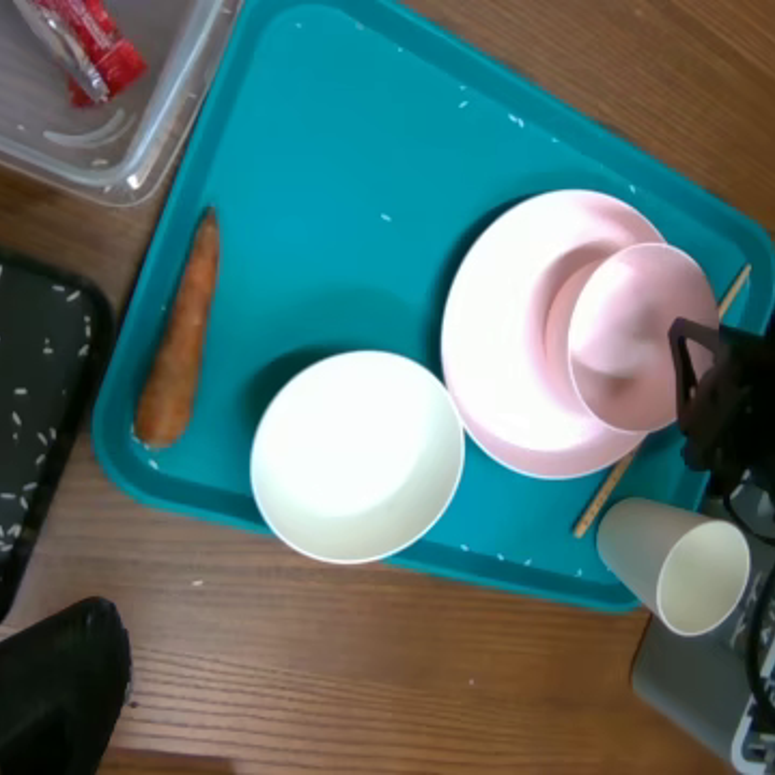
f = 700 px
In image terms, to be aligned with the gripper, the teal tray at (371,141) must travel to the right.
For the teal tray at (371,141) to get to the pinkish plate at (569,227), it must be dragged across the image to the right.
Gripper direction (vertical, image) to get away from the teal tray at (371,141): down.
